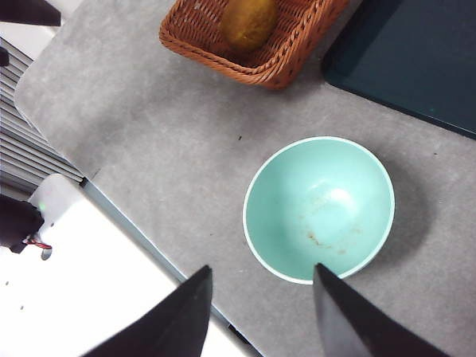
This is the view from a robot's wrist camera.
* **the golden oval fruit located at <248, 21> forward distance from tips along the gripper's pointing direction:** 321 millimeters
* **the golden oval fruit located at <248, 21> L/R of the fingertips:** Left
